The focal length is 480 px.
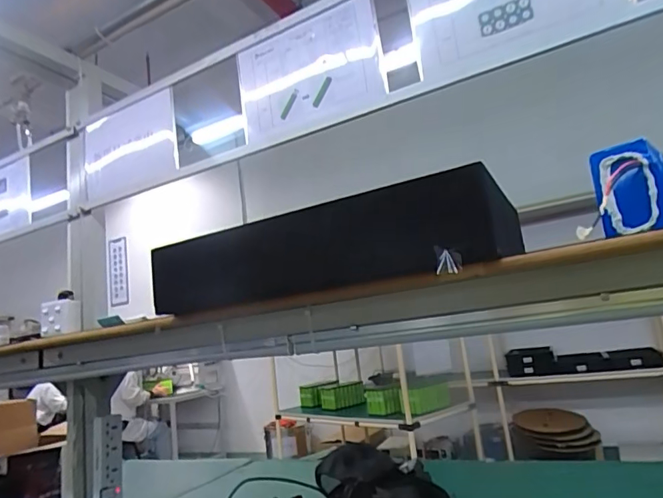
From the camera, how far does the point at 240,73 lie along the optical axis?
3.317ft

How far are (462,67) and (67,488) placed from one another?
1171 mm

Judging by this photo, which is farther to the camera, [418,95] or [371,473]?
[371,473]

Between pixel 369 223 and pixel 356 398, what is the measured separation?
2.352m

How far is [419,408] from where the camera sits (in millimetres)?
2419

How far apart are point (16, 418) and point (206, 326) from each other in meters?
1.171

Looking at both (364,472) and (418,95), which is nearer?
(418,95)

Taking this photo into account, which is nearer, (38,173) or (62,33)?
(62,33)

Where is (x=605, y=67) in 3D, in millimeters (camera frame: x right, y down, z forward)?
(435, -288, 756)

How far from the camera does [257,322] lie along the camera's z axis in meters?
0.777

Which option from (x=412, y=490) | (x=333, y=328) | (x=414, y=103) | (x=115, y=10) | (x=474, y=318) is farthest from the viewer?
(x=115, y=10)

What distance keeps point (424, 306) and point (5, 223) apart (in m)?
1.280

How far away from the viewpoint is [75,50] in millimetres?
1181

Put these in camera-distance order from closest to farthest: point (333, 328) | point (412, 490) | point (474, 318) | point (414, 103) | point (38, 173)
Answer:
point (474, 318)
point (333, 328)
point (414, 103)
point (412, 490)
point (38, 173)

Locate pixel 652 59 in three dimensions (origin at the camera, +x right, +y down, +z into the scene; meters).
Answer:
(0.524, -0.309, 0.778)

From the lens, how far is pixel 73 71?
1.197 m

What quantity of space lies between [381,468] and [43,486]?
98.2 centimetres

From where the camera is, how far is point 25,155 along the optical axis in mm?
1315

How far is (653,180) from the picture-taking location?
60.3 centimetres

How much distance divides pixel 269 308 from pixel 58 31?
956 millimetres

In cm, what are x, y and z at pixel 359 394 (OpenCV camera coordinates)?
(16.9, 86.4, 284.0)

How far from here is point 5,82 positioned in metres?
1.275

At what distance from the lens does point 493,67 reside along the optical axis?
0.686 meters
